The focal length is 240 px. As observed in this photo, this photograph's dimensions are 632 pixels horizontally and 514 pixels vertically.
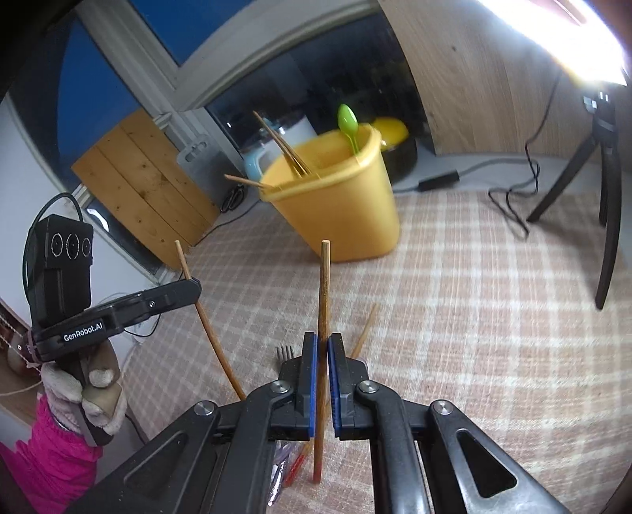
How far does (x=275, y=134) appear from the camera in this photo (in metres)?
0.294

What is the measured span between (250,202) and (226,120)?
311 mm

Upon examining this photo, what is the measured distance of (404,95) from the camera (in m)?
0.413

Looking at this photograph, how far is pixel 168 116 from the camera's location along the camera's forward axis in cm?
52.8

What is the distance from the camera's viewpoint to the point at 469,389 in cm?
16.9

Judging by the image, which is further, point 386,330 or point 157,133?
point 157,133

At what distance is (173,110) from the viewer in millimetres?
528

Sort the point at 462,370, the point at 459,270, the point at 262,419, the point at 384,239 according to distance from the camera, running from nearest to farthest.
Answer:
the point at 262,419
the point at 462,370
the point at 459,270
the point at 384,239

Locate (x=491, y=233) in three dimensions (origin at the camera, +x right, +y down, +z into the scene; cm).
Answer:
(21.7, -5.3, 24.6)

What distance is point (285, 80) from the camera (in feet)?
1.522

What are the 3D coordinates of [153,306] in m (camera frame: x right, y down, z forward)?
(-0.118, 0.023, 0.144)

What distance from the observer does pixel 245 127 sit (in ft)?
2.066

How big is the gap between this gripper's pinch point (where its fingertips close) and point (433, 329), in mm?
149

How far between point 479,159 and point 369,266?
30.0 cm

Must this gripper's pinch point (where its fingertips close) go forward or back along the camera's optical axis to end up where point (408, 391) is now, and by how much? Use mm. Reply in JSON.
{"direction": "forward", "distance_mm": 68}

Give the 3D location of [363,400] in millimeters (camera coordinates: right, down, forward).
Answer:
(15, 42, 74)

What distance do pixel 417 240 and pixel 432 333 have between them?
0.129 m

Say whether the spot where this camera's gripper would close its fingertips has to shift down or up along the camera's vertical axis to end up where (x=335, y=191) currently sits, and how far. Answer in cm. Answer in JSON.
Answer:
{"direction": "up", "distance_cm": 11.7}

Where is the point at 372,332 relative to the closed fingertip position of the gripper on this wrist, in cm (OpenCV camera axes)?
(5.7, 2.6, 12.4)

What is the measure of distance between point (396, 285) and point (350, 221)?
9.1cm

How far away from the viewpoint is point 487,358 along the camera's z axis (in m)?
0.176

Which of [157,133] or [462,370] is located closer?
[462,370]

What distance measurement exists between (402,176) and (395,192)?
1.46 inches

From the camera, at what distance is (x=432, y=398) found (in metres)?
0.182

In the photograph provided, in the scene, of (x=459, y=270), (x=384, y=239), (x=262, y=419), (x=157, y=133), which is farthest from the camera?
(x=157, y=133)

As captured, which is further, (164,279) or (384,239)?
(164,279)

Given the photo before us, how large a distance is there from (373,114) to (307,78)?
0.185 metres
